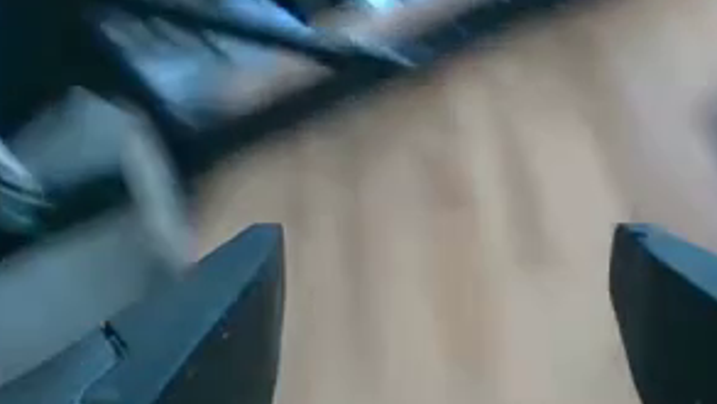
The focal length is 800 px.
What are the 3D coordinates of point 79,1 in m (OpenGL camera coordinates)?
(-0.228, 0.165, -0.649)

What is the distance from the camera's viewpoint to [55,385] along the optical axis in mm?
66

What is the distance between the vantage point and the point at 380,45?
2.301ft

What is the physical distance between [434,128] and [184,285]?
1.847 ft

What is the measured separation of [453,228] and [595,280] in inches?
4.61

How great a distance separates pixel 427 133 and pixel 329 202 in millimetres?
95

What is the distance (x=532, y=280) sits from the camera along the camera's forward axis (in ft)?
1.583

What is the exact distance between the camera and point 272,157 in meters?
0.728

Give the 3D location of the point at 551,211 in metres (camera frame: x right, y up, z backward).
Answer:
(0.125, -0.006, -0.513)

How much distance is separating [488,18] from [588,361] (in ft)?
1.179

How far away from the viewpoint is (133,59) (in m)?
0.692

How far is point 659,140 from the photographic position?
0.508 meters

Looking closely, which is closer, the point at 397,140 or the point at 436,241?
the point at 436,241

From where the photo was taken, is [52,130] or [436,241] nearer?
[436,241]

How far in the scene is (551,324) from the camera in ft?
1.488

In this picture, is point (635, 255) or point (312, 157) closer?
point (635, 255)

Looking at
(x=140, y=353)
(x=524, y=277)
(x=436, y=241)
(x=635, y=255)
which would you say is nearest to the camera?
(x=140, y=353)

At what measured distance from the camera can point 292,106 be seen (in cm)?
72.9

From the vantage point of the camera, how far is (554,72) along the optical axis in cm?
61.3

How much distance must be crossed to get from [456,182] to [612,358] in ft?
0.645

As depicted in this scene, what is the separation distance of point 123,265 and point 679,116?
0.475 m

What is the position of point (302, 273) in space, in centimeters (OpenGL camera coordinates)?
(-4.1, -5.1, -59.3)

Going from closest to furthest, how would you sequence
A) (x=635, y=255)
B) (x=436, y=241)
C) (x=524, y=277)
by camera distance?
(x=635, y=255), (x=524, y=277), (x=436, y=241)
